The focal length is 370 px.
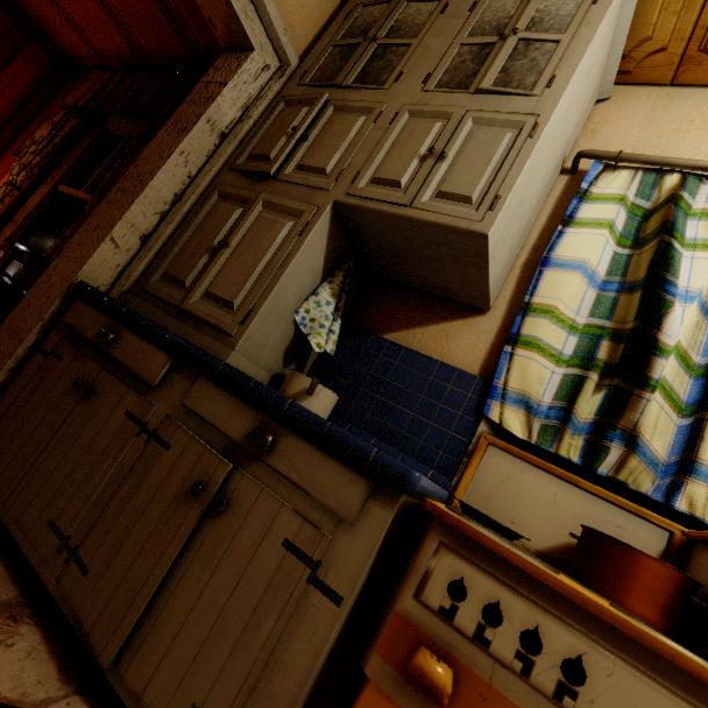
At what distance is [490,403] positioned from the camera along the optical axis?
1.37 metres

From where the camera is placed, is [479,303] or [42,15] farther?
[42,15]

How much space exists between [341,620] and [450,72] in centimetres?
189

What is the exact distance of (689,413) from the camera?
1197mm

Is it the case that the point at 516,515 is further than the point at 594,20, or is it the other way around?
the point at 594,20

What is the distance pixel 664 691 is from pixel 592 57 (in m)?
1.88

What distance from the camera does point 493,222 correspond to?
1.16 meters

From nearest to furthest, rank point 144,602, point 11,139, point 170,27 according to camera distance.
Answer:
point 144,602
point 170,27
point 11,139

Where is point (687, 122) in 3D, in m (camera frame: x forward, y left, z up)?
(1.64, -1.46, 1.01)

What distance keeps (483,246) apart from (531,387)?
0.54 m

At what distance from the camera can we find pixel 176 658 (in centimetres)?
81

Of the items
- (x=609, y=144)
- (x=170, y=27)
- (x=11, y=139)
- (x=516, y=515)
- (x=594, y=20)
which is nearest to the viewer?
(x=516, y=515)

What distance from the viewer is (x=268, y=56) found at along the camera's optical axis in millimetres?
1795

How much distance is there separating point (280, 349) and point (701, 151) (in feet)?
6.38

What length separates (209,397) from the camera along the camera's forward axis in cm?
105

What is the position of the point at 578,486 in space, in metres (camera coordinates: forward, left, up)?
(1.21, -0.72, -0.43)

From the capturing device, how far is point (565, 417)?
1276 millimetres

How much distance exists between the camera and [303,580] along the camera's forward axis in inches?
31.0

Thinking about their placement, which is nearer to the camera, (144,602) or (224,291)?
(144,602)

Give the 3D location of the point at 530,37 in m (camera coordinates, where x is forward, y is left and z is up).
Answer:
(1.41, -0.67, 1.20)

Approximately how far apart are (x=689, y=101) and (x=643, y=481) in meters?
1.72

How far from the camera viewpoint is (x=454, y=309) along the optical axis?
1.65 meters

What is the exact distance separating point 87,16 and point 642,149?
4713 mm
